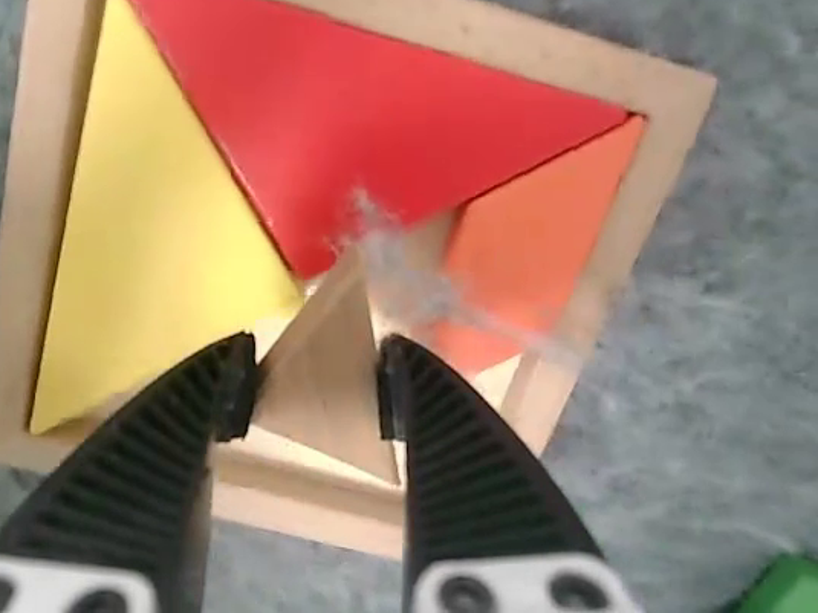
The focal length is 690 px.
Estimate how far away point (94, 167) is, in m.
0.136
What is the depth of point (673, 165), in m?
0.130
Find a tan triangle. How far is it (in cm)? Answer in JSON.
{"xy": [317, 402], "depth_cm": 12.0}
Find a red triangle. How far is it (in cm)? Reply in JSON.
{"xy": [323, 109], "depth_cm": 12.9}
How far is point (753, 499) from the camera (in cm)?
16.7
